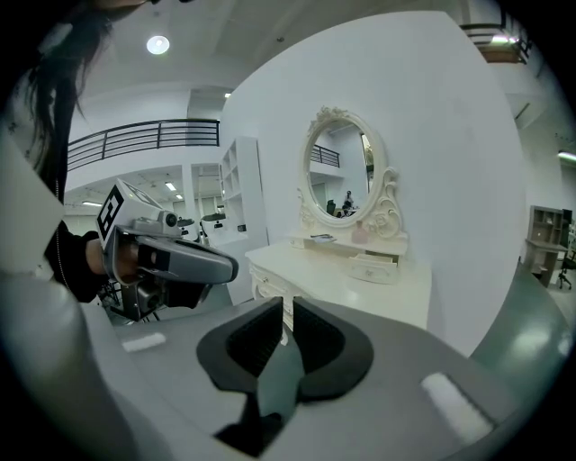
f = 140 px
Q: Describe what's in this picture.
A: A wide fisheye view past dark gripper jaws shows a cream vanity with an ornate mirror against a white partition, with another handheld gripper device on the left and a large white room with railings behind.
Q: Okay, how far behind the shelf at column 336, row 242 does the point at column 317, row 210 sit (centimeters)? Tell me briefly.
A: My estimate is 21.0 centimeters.
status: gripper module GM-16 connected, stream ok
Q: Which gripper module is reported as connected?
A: The connected gripper module is GM-16.
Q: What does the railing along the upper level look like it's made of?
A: The dark railing looks like painted metal.
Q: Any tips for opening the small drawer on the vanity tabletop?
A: Grip its front gently and pull it straight out slowly so the vanity and the mirror don't get jolted.
